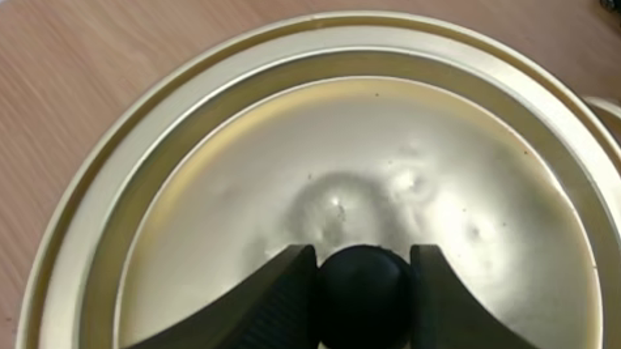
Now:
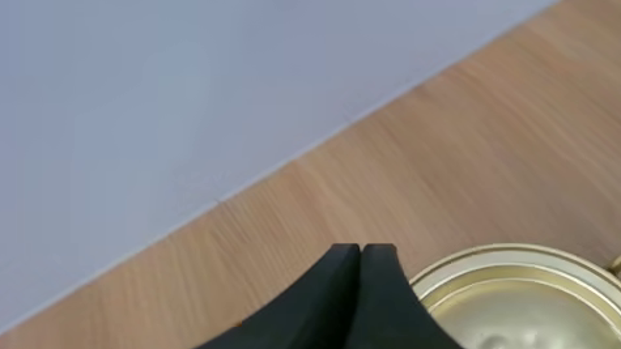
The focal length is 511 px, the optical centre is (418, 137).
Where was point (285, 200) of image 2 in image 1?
[28, 45]
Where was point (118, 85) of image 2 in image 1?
out of view
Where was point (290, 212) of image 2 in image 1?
[39, 63]
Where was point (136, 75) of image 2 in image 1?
out of view
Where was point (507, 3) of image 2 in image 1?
out of view
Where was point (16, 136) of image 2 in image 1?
out of view
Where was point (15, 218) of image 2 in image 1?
out of view
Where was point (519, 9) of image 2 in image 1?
out of view
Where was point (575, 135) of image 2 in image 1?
out of view
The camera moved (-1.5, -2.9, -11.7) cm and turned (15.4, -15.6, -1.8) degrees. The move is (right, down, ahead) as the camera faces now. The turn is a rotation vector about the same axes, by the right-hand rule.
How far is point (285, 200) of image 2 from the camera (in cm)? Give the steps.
Match in image 1: (28, 45)
Lens distortion: too large to triangulate
Depth ~ 44.7 cm
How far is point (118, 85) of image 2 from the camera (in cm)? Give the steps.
Match in image 1: out of view, so can't triangulate
Depth ~ 34.1 cm
